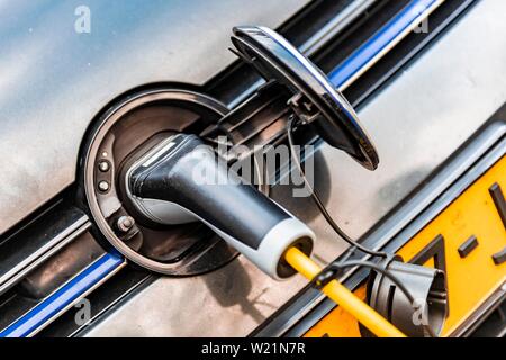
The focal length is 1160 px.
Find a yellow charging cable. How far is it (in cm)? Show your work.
Position in the image: (343, 296)
Edges: (287, 251), (405, 336)
Size in the image = sqrt((405 - 287)**2 + (336 - 251)**2) = 145 px
Real size ~ 10.2 cm
Depth = focal length * real size / size in the image = 1160 * 10.2 / 145 = 81.6 cm
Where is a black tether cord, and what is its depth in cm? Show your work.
Position in the image: (345, 263)
Edges: (287, 126), (431, 335)
Size in the image = sqrt((431 - 287)**2 + (335 - 126)**2) = 254 px
Real size ~ 17.8 cm
Depth = focal length * real size / size in the image = 1160 * 17.8 / 254 = 81.3 cm
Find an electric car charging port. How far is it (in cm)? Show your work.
Position in the image: (120, 153)
Edges: (136, 95), (161, 272)
Size in the image = sqrt((161 - 136)**2 + (272 - 95)**2) = 179 px
Real size ~ 14.5 cm
Depth = focal length * real size / size in the image = 1160 * 14.5 / 179 = 94.0 cm
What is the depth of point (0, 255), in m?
0.906
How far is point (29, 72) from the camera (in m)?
0.918
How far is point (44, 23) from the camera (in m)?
0.932
